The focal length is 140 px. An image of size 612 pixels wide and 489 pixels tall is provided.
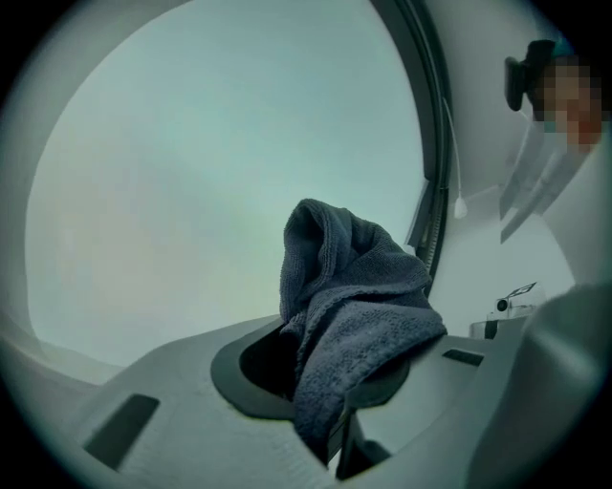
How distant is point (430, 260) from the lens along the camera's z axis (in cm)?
42.4

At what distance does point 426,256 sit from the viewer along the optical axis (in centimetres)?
43.0

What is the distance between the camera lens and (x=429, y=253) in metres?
0.43

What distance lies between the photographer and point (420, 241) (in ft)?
1.56

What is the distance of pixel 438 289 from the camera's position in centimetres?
39.3

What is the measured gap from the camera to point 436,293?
1.284 feet

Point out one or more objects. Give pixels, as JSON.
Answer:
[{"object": "cloth", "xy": [351, 308]}]

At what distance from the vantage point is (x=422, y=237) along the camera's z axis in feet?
1.56
